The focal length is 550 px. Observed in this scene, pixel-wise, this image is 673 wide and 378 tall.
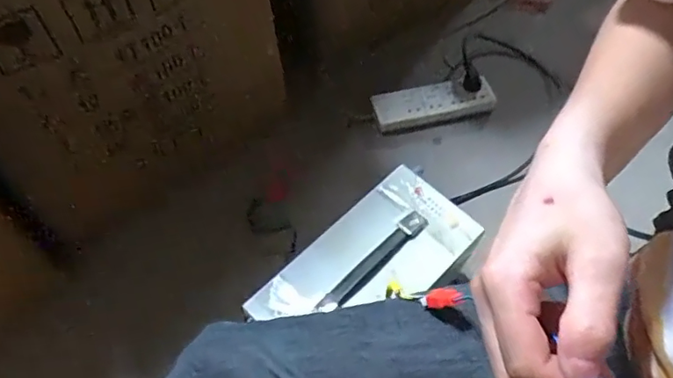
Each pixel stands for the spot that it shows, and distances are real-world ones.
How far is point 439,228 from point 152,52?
1.429ft

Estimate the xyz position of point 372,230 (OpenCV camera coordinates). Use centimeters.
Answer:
(4.7, 5.5, 71.6)

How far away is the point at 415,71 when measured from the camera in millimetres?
1222

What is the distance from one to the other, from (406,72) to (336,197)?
38.1cm

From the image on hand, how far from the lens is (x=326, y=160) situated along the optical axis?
983mm

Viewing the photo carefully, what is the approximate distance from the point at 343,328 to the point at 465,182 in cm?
59.3

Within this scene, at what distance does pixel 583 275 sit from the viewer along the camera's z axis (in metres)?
0.207

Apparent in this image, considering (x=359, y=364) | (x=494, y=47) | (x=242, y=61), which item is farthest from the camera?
(x=494, y=47)

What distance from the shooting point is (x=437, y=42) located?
1195 millimetres

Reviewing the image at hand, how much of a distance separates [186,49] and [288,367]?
472 mm

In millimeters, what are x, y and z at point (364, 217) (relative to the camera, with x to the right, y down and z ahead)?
(37, 38, 726)

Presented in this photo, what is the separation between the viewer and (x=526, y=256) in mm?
215

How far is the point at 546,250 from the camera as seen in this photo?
214mm

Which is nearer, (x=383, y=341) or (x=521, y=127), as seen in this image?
(x=383, y=341)

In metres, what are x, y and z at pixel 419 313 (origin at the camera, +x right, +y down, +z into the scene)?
(0.063, 0.095, 0.416)

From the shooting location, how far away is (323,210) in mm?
987

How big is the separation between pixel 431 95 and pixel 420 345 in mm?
706

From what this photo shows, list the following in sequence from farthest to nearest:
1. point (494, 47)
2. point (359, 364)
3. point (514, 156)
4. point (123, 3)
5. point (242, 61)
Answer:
1. point (494, 47)
2. point (514, 156)
3. point (242, 61)
4. point (123, 3)
5. point (359, 364)

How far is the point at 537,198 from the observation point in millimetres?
230

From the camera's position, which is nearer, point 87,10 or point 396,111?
point 87,10

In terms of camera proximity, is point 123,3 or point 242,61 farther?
point 242,61

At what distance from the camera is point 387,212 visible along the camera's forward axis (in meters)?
0.727

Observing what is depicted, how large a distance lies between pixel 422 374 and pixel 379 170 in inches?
25.15
